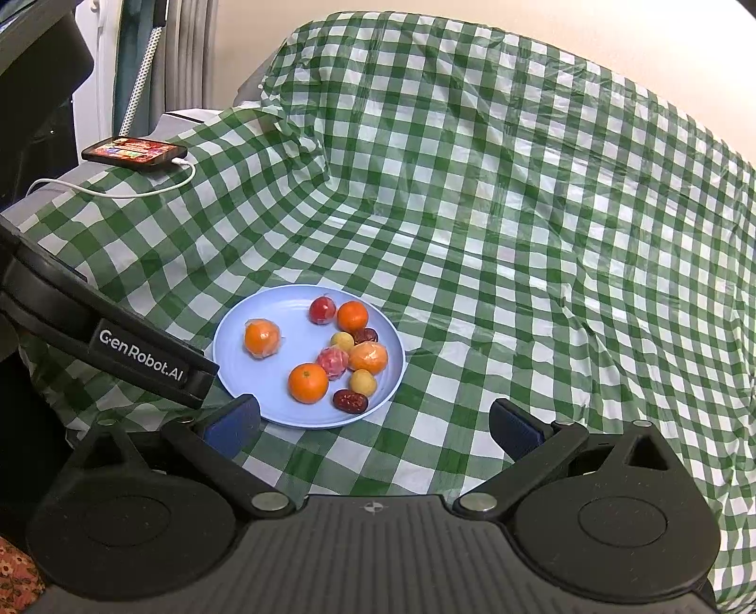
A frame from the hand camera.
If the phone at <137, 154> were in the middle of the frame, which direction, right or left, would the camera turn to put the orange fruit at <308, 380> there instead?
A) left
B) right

B

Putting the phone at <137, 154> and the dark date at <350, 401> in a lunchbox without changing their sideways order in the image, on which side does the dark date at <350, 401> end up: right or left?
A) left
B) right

B

